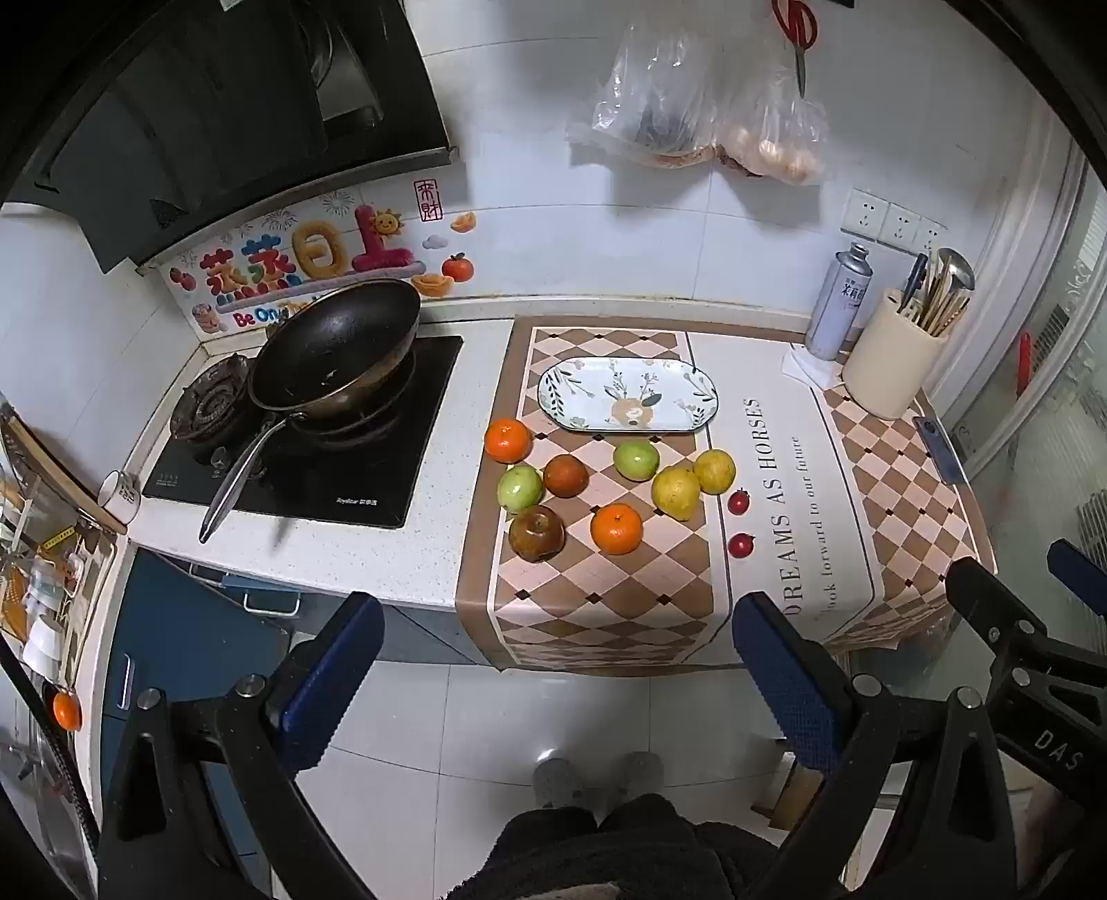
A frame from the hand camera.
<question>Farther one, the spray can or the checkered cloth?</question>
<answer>spray can</answer>
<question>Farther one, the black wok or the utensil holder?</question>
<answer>black wok</answer>
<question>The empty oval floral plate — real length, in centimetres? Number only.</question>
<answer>28.2</answer>
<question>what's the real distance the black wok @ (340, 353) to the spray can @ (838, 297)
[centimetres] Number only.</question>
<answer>90.2</answer>
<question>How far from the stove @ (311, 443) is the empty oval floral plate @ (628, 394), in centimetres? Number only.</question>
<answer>53.3</answer>
